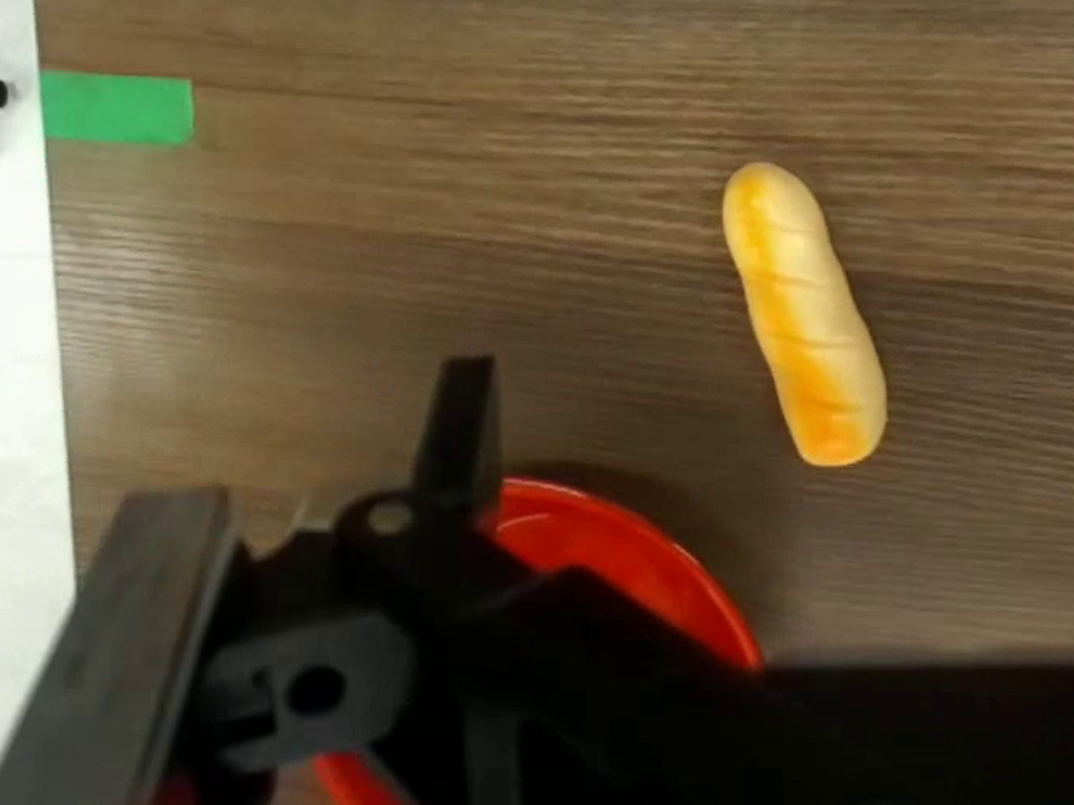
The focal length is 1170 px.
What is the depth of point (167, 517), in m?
0.112
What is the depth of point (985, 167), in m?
0.366
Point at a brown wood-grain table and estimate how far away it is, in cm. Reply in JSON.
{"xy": [357, 221], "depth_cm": 41.3}
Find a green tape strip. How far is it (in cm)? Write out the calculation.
Pixel: (117, 108)
Edge pixels: (41, 105), (193, 113)
Span in pixels = sqrt((193 - 41)^2 + (113 - 105)^2) = 152 px
Actual span ≈ 5.7 cm
Depth = focal length * actual span / span in pixels = 1170 * 5.7 / 152 = 43.9 cm
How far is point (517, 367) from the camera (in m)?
0.414
